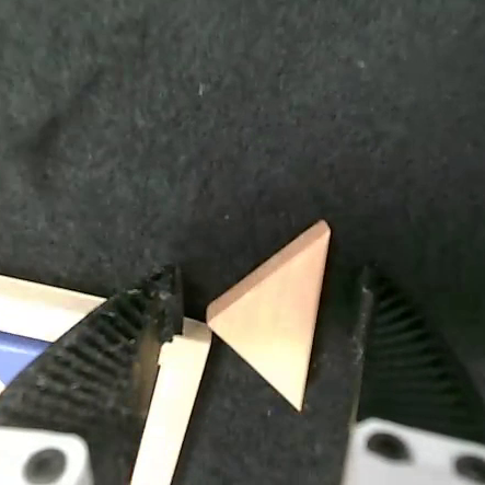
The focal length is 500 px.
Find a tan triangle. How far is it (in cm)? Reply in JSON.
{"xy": [265, 315], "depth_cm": 11.7}
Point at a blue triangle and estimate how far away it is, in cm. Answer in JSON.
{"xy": [7, 353], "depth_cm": 12.0}
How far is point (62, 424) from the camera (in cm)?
8.2
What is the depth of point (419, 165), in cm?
10.9
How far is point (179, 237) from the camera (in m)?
0.117
